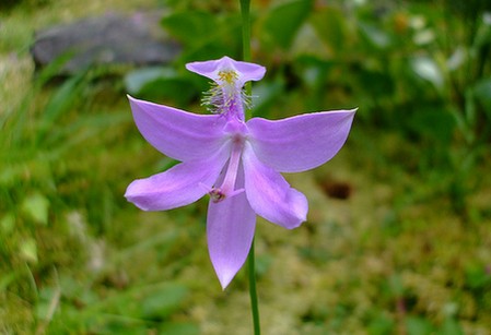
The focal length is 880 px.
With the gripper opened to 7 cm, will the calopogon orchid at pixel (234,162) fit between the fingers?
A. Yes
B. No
A
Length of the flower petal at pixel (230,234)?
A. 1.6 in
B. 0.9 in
B
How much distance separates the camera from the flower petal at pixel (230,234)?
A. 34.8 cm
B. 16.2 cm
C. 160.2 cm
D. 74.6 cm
B
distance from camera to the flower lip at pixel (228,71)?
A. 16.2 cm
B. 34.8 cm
A
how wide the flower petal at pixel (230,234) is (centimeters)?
0.9 cm
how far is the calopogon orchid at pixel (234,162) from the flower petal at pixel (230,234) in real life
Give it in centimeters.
1.3 cm
